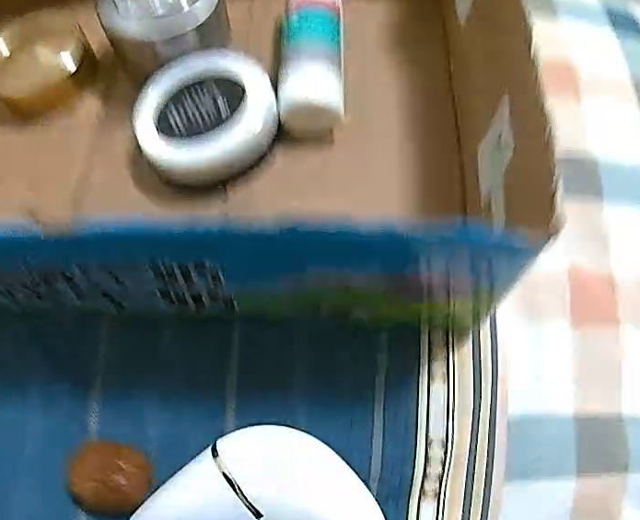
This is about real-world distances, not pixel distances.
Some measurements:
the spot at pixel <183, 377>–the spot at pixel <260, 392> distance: 3 centimeters
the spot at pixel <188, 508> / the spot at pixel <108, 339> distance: 17 centimeters
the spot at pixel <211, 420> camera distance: 23 centimeters
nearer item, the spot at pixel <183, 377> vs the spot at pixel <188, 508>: the spot at pixel <188, 508>
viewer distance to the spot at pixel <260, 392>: 23 centimeters
